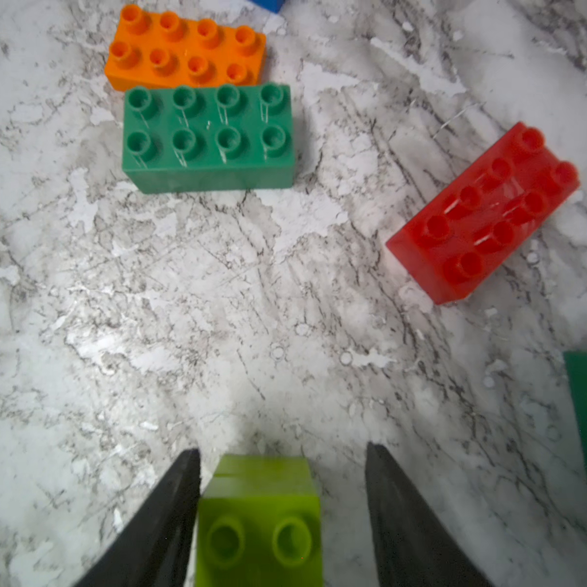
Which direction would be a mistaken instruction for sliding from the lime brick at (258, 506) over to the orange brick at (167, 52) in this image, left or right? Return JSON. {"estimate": "right"}
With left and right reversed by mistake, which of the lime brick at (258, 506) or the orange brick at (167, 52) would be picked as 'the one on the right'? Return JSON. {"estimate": "the orange brick"}
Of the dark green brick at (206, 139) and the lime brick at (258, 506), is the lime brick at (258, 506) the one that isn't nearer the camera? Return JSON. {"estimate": "no"}
